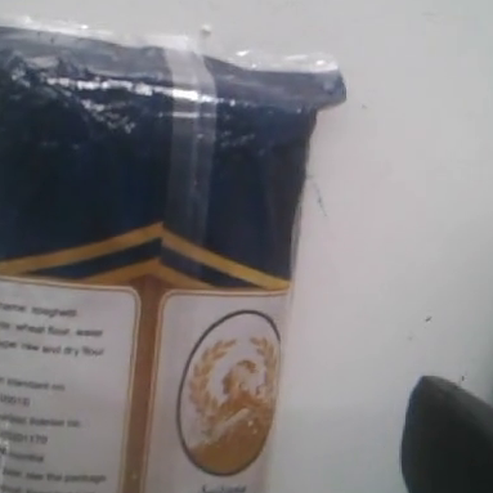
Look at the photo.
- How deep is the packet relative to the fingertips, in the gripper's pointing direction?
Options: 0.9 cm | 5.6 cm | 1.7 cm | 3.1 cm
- 3.1 cm
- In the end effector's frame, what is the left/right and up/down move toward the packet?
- Left by 0.5 cm / up by 1.2 cm
